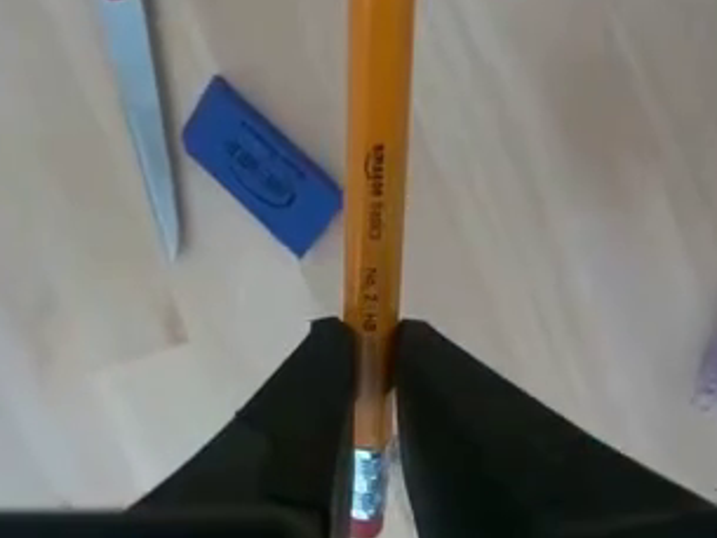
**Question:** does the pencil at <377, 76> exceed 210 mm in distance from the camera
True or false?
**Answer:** false

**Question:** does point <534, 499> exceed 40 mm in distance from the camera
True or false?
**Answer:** true

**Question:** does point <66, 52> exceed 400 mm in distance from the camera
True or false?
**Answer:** false

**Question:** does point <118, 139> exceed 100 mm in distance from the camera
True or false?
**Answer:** true

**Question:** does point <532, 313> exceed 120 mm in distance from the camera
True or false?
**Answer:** true

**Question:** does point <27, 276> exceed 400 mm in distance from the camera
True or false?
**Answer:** false

